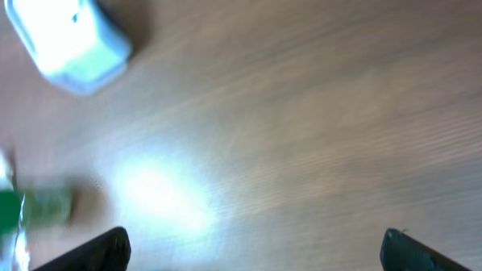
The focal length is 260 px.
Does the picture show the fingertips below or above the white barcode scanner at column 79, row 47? Below.
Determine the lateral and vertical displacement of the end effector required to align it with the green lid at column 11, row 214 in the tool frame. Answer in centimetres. 28.3 centimeters to the left; 12.6 centimeters down.
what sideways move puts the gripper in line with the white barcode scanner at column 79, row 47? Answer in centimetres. 20.4 centimeters to the left.
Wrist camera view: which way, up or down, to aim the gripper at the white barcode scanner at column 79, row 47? Up.
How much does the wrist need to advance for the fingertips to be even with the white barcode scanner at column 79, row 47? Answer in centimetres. About 24.4 centimeters.
